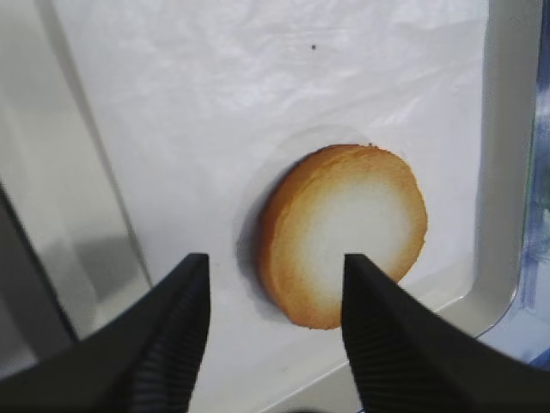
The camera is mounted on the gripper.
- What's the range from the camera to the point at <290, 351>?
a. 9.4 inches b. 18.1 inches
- a
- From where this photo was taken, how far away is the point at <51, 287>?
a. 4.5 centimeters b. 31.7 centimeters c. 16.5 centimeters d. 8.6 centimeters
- c
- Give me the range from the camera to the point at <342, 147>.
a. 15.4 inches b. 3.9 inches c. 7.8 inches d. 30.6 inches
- c
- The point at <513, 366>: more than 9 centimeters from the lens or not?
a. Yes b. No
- b
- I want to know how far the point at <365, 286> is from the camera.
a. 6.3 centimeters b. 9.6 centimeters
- b
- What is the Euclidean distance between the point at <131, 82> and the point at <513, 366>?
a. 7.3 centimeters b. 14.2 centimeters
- b
